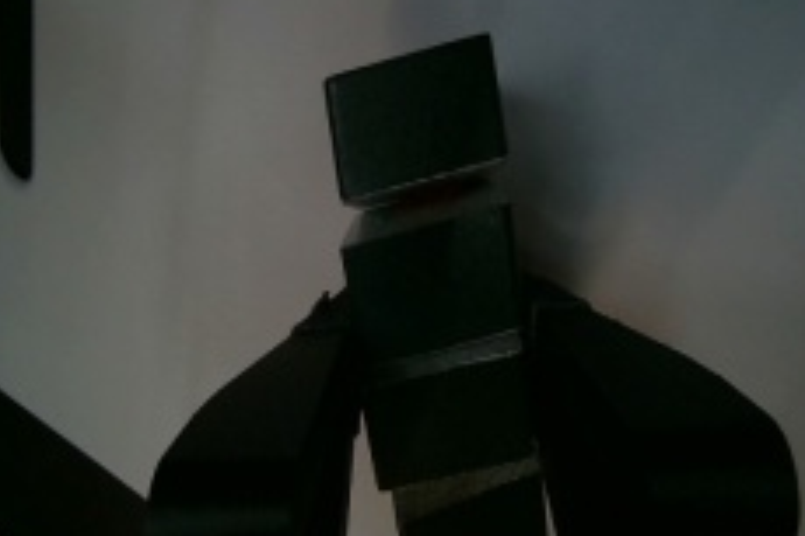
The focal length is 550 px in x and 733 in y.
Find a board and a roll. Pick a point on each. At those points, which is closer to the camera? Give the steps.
Board: pixel (656, 1), depth: about 14.8 cm
Roll: pixel (425, 124), depth: about 11.2 cm
Comparison: 11.2 < 14.8
Closer to the camera: roll
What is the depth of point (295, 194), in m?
0.204
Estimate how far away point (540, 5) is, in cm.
15.9
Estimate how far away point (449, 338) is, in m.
0.112
